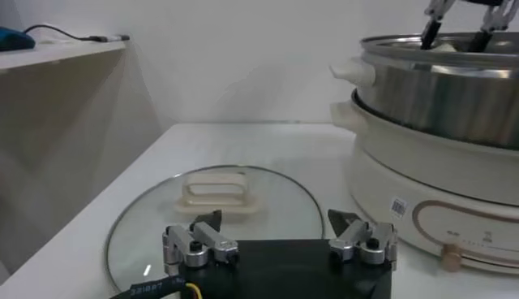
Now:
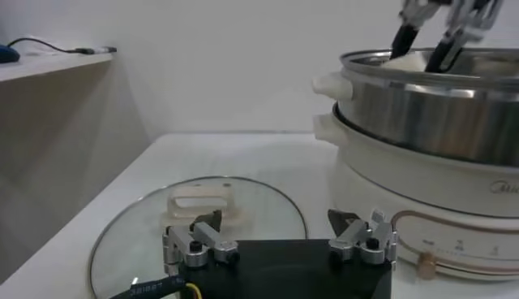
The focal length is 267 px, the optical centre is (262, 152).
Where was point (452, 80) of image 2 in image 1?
[485, 59]
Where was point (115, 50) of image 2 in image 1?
[128, 38]
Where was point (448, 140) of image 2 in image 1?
[479, 125]
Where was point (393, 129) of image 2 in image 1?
[418, 114]
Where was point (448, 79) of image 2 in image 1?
[481, 58]
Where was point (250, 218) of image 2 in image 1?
[265, 206]
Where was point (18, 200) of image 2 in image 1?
[36, 187]
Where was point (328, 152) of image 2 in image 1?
[342, 141]
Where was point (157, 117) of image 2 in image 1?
[170, 106]
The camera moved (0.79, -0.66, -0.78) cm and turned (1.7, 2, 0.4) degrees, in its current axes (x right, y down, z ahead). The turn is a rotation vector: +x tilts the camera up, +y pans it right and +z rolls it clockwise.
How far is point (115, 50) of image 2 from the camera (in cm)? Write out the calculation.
Same point in image 1: (128, 38)
Lens distortion: small
Without the rotation = (128, 38) rotated by (-1.7, -2, -0.4) degrees = (117, 46)
Disparity in y = 46 - 50 = -4 px, too small to triangulate
Estimated depth ~ 63.8 cm
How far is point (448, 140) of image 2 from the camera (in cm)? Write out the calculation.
Same point in image 1: (479, 125)
Lens distortion: small
Without the rotation = (479, 125) rotated by (-1.7, -2, -0.4) degrees = (463, 132)
Disparity in x = 463 - 448 = 15 px
Pixels from centre = 463 - 262 = 201 px
Depth = (focal length * move right - pixels from centre * move ahead) / disparity = (267 * 0.79 - 201 * (-0.78)) / 15 = (210.93 - (-156.78)) / 15 = 367.71 / 15 = 24.5 cm
